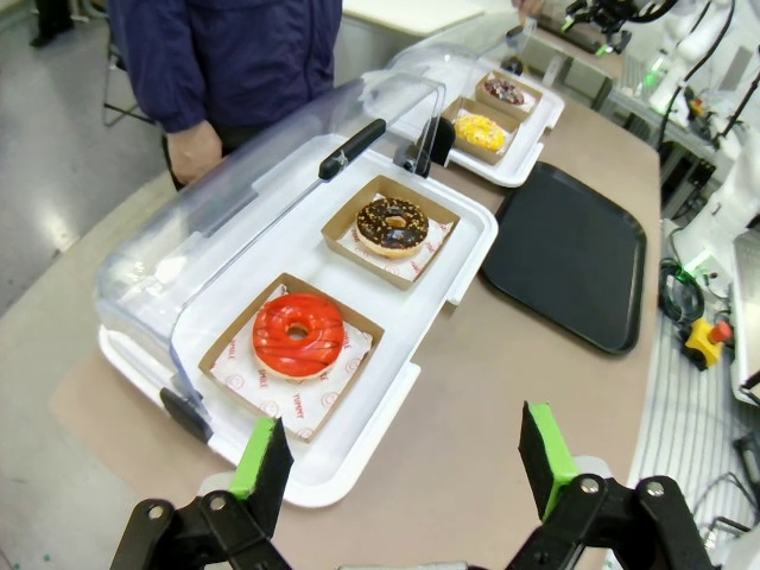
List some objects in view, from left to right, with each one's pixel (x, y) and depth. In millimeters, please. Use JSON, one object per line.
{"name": "white display case", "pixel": [166, 293], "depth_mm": 280}
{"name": "red frosted donut", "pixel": [298, 336], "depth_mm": 429}
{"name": "cardboard box tray", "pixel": [335, 228], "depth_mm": 523}
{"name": "chocolate donut", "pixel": [387, 227], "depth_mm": 534}
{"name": "white display case", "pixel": [458, 68], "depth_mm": 924}
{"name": "yellow donut", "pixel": [475, 128], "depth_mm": 703}
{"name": "cardboard box tray", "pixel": [481, 94], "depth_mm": 815}
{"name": "chocolate donut", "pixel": [504, 90], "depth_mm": 823}
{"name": "cardboard box tray", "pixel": [510, 124], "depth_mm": 770}
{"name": "black serving tray", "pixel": [562, 249], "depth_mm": 620}

